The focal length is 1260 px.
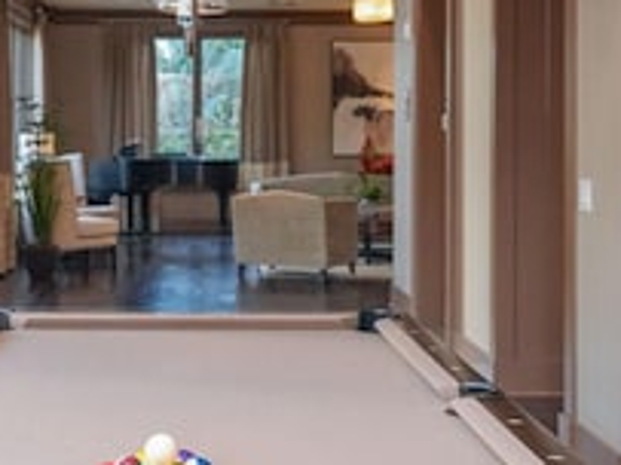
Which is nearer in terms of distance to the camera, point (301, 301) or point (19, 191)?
point (301, 301)

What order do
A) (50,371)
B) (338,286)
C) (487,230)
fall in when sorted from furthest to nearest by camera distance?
(338,286) → (487,230) → (50,371)

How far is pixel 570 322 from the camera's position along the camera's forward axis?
16.2 ft

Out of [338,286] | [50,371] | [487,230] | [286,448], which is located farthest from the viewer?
[338,286]

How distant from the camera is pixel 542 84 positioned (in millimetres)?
5887

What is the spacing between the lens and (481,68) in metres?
6.20

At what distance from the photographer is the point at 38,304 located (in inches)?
331

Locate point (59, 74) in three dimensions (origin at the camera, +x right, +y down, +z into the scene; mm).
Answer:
(-2979, -1871, 14686)

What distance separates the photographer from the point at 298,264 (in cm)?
1001

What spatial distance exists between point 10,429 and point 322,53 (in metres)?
13.1

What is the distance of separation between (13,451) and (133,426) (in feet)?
0.86

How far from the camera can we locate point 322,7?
48.2ft

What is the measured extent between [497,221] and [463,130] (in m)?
0.81

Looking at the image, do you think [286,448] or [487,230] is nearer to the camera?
[286,448]

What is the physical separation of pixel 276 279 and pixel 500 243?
14.1 feet

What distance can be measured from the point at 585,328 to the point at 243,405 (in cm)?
256

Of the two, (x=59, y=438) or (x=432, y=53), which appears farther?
(x=432, y=53)

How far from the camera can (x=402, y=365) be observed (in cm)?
298

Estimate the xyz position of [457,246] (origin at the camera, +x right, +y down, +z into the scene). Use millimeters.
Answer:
(760, 67, 6840)

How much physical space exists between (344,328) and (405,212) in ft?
14.7

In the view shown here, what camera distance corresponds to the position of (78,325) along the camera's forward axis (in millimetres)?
3452

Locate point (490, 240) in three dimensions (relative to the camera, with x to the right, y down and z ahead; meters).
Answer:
(0.83, 0.03, 6.11)

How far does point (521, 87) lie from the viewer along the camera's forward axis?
19.3 feet
